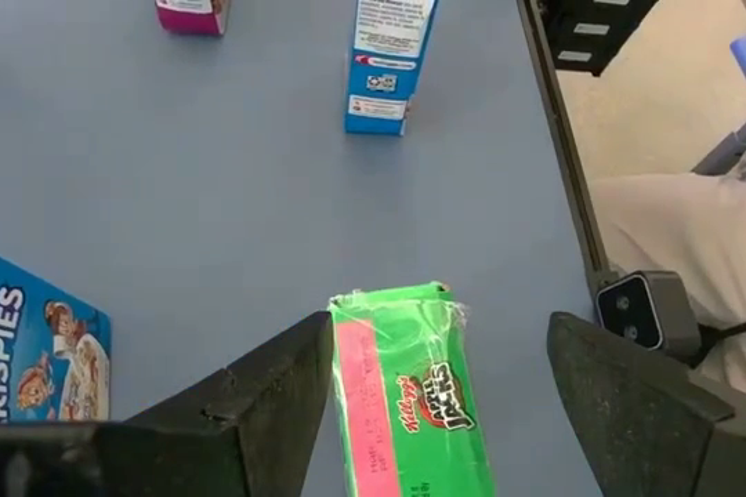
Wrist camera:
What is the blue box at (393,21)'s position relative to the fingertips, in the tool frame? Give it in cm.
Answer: 2 left, 9 up and 16 forward
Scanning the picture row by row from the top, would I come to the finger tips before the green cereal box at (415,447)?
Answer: yes
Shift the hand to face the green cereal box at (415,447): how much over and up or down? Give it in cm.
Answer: 1 left and 4 down
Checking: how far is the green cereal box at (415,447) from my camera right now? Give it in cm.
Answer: 13
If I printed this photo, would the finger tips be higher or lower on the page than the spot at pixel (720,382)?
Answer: higher
